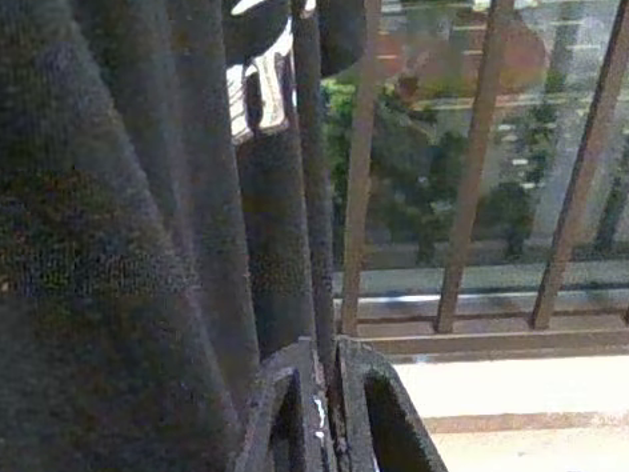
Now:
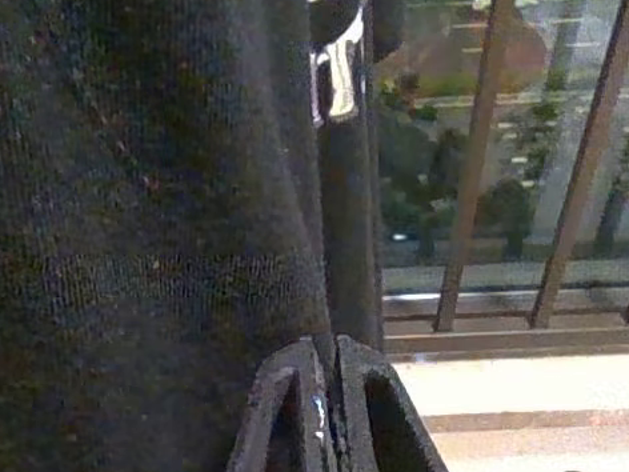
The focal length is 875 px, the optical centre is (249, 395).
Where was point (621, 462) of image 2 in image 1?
[621, 463]
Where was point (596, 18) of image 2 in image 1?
[595, 19]
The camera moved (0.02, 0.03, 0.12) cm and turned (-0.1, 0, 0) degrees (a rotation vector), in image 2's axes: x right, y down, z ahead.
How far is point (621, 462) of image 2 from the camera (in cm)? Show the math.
Match in image 1: (621, 463)
Lens distortion: small
With the camera's turn undone = (621, 463) rotated by (0.1, 0, 0) degrees = (621, 461)
Disparity in y = 461 - 462 = -1 px, too small to triangulate
Depth by eye ≈ 124.4 cm
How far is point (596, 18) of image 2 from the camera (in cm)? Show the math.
Match in image 1: (595, 19)
Lens distortion: small
With the camera's turn undone = (595, 19) rotated by (0.1, 0, 0) degrees = (595, 17)
Disparity in x = 595 - 596 = -1 px, too small to triangulate
Depth by eye ≈ 86.4 cm
